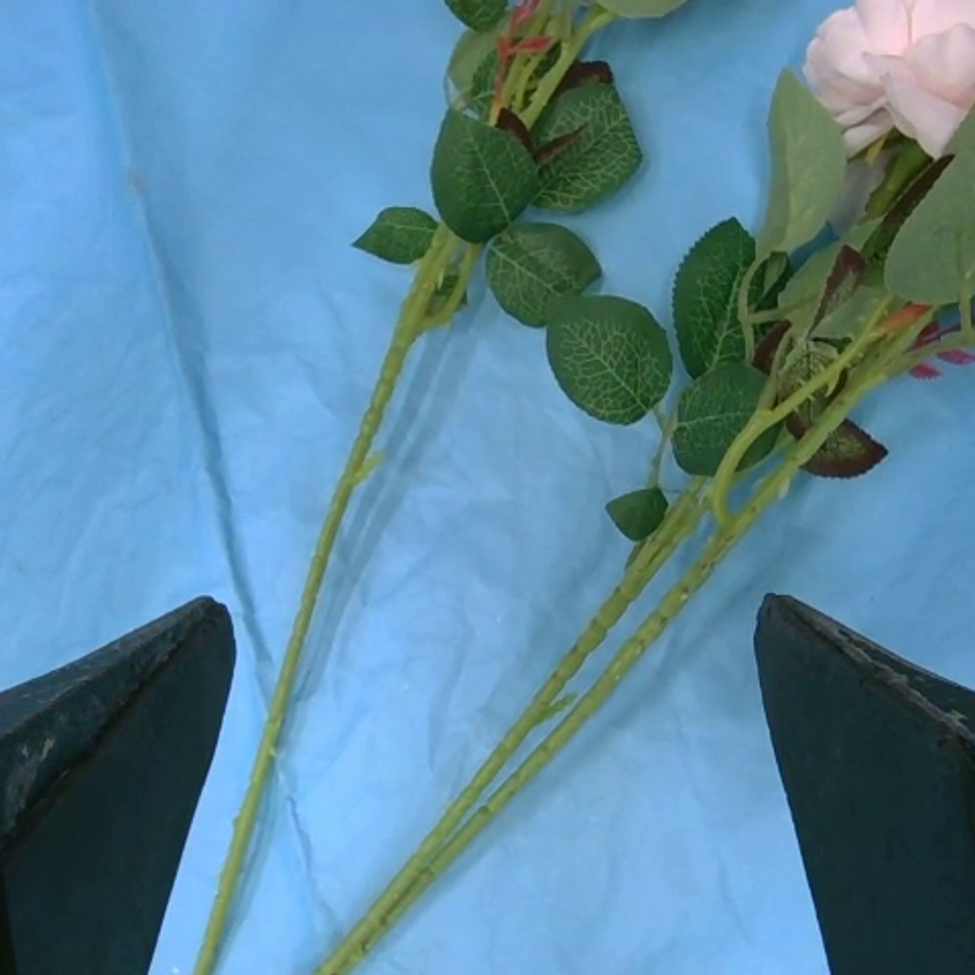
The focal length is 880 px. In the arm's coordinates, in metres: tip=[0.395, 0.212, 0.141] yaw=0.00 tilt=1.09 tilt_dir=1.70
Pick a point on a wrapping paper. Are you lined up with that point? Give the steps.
Wrapping paper: at (23, 305)
Spot straight below the gripper: (589, 641)
Error right in the image: about -0.216 m
Error up in the image: about 0.125 m
Image right, in the arm's axes = (cos(yaw), sin(yaw)) = (cos(0.00), sin(0.00)) = (1.000, 0.000)
Image up, in the arm's axes = (-sin(yaw), cos(yaw)) = (0.000, 1.000)
Move = error right * image right + error up * image up = -0.216 * (1.000, 0.000) + 0.125 * (0.000, 1.000) = (-0.216, 0.125) m
New position = tip + move = (0.395, 0.212) + (-0.216, 0.125) = (0.179, 0.337) m
Length of the move = sqrt((-0.216)^2 + 0.125^2) = 0.250 m
Lined up (within 0.02 m)? 0.250 >= 0.02, so no
